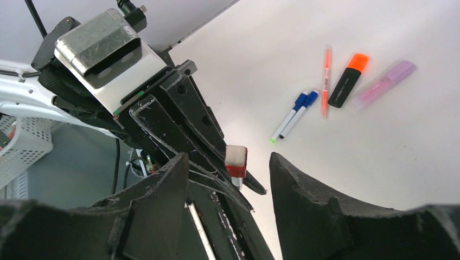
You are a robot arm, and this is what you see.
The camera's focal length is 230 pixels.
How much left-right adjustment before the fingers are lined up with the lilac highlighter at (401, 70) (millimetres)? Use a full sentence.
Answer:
Compared with the fingertips, the lilac highlighter at (401, 70) sits off to the side by 278 mm right.
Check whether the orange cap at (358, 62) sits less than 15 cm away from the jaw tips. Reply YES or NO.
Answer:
NO.
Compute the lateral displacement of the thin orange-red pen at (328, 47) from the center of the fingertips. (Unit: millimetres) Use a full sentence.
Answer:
Seen from the wrist camera, the thin orange-red pen at (328, 47) is offset from the fingertips by 189 mm right.
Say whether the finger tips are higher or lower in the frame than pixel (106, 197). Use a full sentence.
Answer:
In the frame, the finger tips appear higher than pixel (106, 197).
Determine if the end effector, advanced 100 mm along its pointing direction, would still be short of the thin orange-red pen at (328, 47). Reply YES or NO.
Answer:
YES.
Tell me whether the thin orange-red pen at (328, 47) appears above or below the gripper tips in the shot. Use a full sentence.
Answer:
The thin orange-red pen at (328, 47) appears above the gripper tips in the shot.
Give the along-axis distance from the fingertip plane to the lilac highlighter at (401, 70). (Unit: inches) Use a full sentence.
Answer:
The remaining forward travel before the fingers are even with the lilac highlighter at (401, 70) is 9.1 in.
